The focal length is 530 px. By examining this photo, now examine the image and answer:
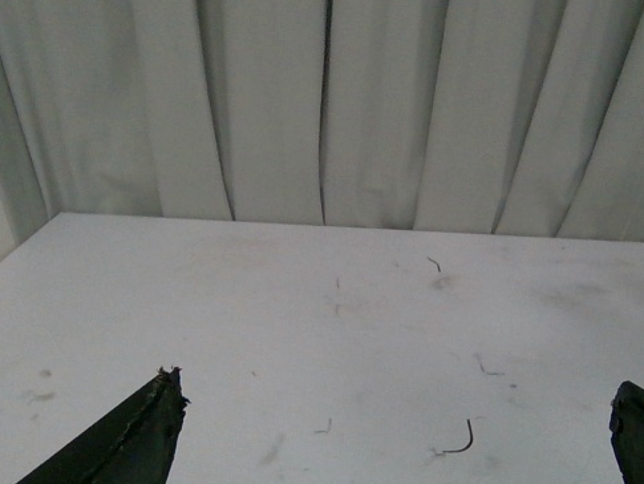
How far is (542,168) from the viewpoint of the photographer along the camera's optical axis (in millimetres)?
639

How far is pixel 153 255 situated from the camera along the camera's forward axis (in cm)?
64.5

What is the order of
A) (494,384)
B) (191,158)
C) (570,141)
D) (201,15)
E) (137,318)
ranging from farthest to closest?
(191,158), (570,141), (201,15), (137,318), (494,384)

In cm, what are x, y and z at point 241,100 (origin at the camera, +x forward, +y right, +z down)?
(62.0, -9.3, -16.2)

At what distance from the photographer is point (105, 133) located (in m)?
0.68

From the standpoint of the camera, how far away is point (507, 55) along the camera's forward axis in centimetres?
56.2

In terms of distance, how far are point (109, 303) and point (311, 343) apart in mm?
222

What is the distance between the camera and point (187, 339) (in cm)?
51.1

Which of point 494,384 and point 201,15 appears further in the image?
point 201,15

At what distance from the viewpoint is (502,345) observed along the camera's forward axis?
1.673ft

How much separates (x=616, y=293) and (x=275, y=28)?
48.1cm

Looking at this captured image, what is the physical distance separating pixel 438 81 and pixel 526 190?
0.615 ft

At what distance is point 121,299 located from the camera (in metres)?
0.57

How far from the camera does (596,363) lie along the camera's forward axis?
0.49m

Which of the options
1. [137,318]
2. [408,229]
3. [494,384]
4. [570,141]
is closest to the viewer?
[494,384]

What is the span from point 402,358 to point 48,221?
517 millimetres

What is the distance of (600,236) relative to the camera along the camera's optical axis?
69.4cm

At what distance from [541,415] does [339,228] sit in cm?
36.8

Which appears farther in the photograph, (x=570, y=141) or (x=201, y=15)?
(x=570, y=141)

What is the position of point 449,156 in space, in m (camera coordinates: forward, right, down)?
(0.634, 0.153, -0.102)

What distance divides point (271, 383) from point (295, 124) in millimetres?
312

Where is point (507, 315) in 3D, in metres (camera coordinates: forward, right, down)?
(0.552, 0.198, 0.078)

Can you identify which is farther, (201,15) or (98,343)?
(201,15)
